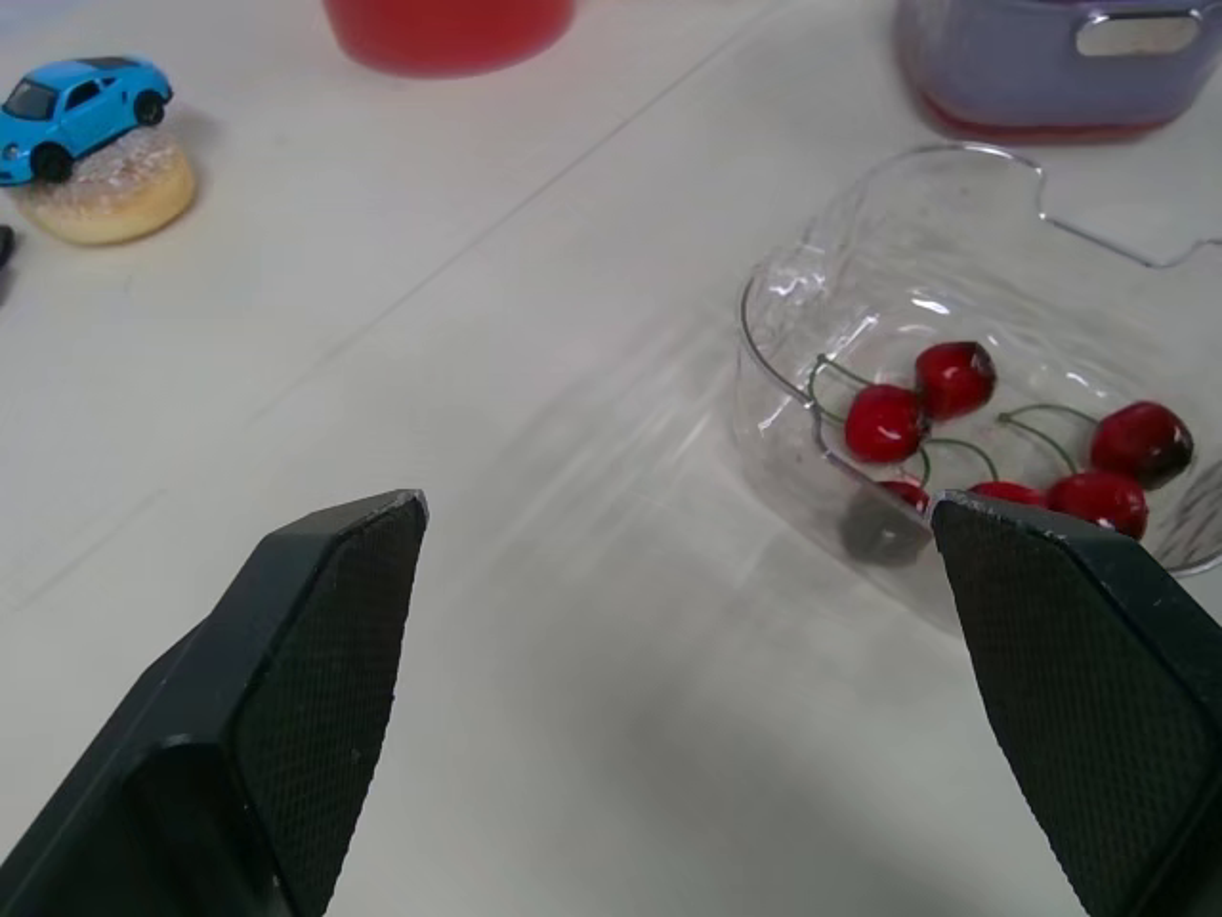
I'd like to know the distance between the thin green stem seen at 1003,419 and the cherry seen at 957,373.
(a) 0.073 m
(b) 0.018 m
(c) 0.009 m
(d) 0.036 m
(d)
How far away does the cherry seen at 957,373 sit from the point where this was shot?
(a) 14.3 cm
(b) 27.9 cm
(b)
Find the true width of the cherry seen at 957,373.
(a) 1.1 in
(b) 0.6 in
(a)
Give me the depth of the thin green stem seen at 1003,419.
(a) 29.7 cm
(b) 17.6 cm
(a)
